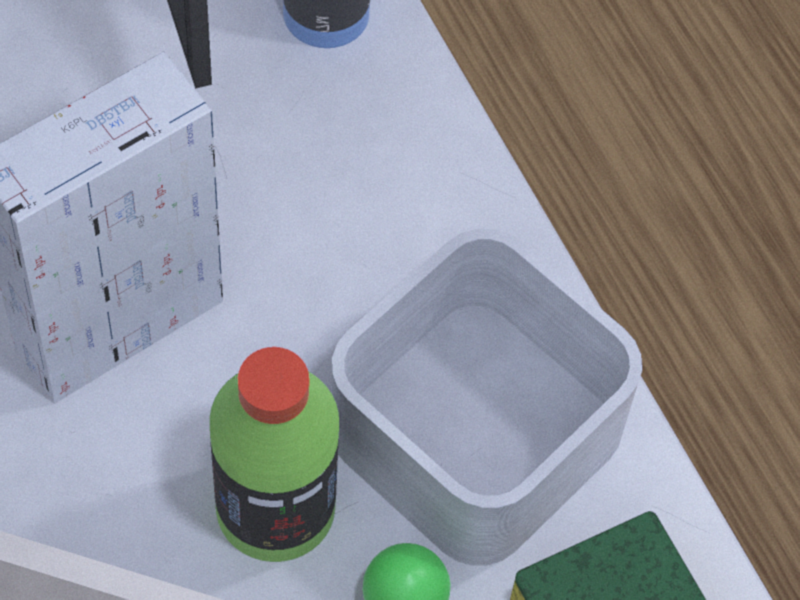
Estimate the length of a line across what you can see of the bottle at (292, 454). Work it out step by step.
Real size ~ 5.5 cm
Opposite edges: (211, 454), (337, 454)
Apparent size = 337 - 211 = 126 px
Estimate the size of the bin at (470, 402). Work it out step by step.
Real size ~ 13.4 cm
Opposite edges: (384, 498), (576, 288)
Apparent size = sqrt((576 - 384)**2 + (498 - 288)**2) = 285 px
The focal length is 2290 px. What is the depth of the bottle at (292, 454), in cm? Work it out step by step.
Depth = focal length * real size / apparent size = 2290 * 5.5 / 126 = 100.0 cm
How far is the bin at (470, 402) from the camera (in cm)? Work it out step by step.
Depth = focal length * real size / apparent size = 2290 * 13.4 / 285 = 107.7 cm
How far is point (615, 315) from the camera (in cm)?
188.7
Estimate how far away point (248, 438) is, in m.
0.972
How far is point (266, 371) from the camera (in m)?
0.958
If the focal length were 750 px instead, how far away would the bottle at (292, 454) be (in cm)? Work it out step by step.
Depth = focal length * real size / apparent size = 750 * 5.5 / 126 = 32.7 cm
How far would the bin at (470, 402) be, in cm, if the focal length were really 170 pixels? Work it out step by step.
Depth = focal length * real size / apparent size = 170 * 13.4 / 285 = 8.0 cm
